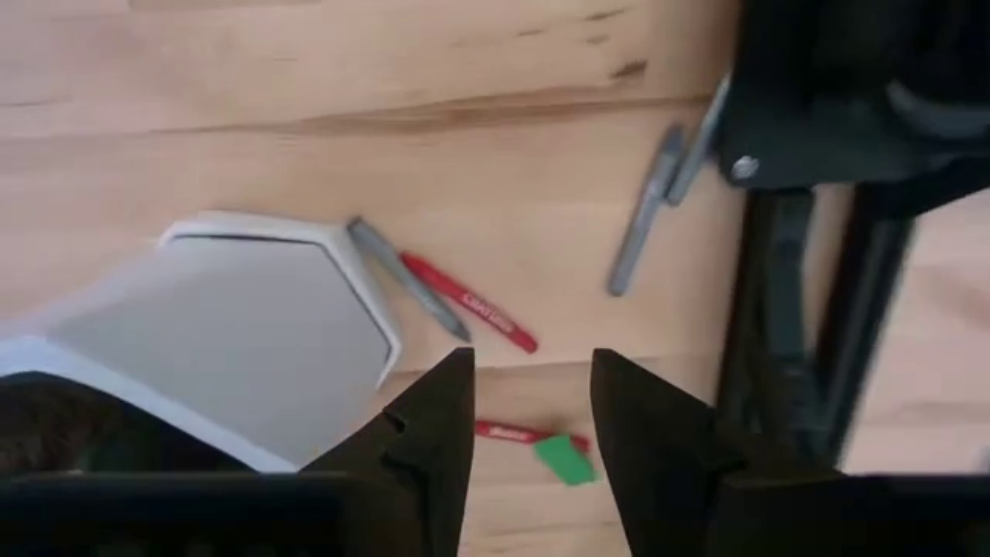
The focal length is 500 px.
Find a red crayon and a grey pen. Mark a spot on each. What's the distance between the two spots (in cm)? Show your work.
Red crayon: at (471, 300), depth ≈ 25.9 cm
Grey pen: at (406, 279), depth ≈ 25.3 cm
Difference in the image plane ≈ 3.4 cm
Depth difference = 25.9 − 25.3 = 0.6 cm
Total distance = √(difference in the image plane² + depth difference²) = √(3.4² + 0.6²) = 3.5 cm
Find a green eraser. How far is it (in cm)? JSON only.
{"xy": [560, 458], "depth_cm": 29.9}
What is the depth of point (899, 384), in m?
0.284
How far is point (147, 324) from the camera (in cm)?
13.4
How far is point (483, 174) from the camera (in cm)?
23.4
